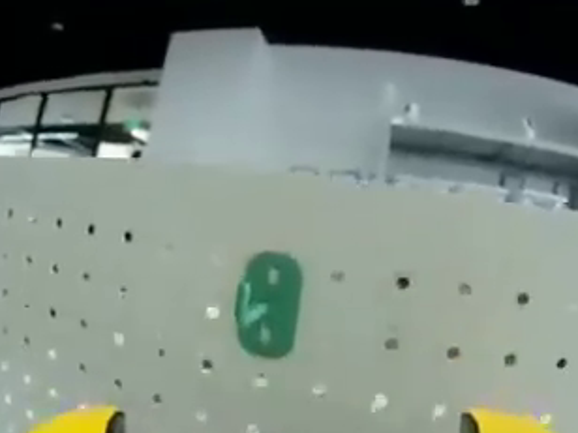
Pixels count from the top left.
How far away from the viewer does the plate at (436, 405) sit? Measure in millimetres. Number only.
143
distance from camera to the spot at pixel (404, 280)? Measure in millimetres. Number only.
151
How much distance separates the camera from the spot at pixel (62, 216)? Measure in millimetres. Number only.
196
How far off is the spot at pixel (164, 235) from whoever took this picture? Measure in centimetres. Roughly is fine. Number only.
18
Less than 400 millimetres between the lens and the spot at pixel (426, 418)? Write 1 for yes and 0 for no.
1
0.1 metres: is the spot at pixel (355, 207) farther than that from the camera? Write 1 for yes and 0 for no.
1
